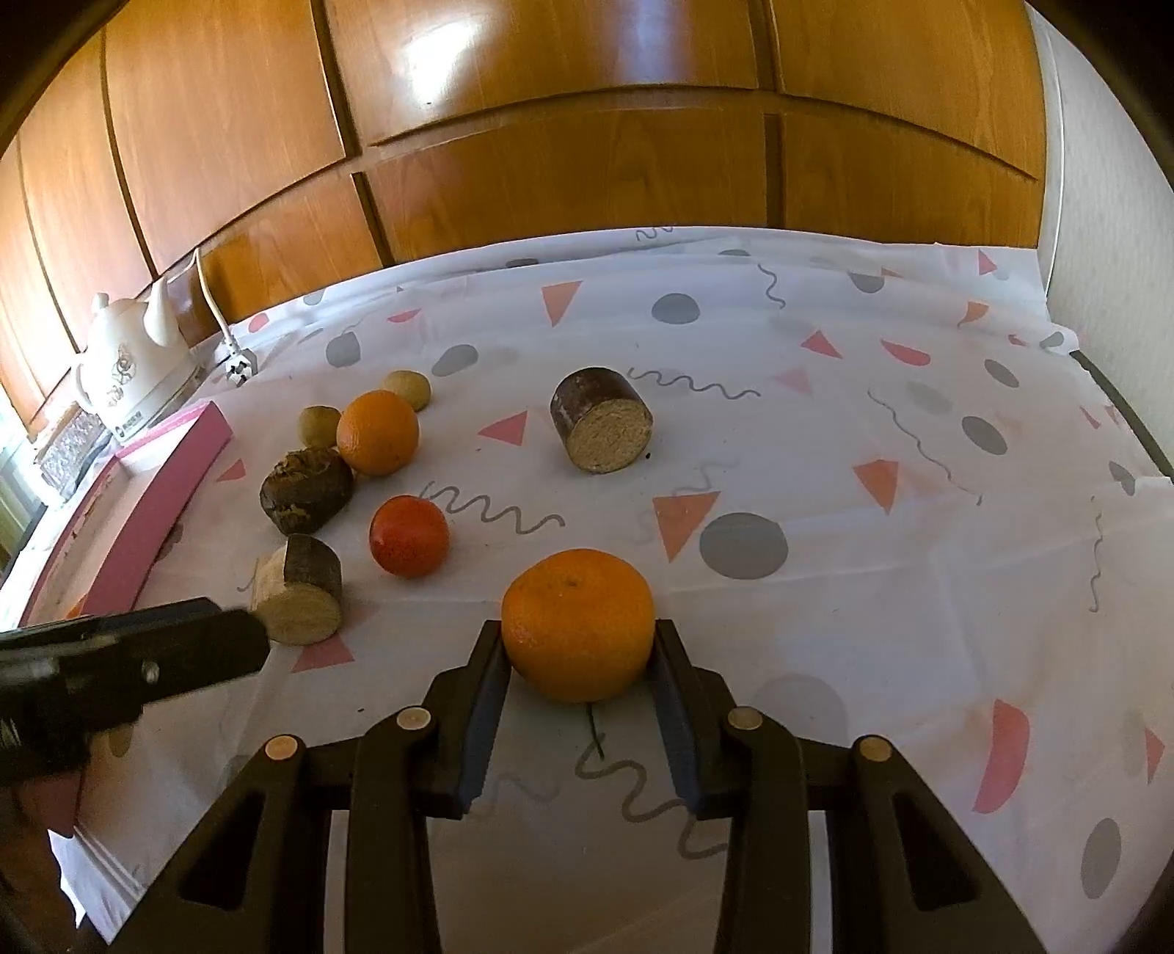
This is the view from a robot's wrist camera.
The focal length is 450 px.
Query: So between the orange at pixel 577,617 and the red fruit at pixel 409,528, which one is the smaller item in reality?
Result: red fruit
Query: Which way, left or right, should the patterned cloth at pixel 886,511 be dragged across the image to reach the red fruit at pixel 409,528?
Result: left
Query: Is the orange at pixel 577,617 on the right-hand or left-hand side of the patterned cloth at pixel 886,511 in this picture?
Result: left
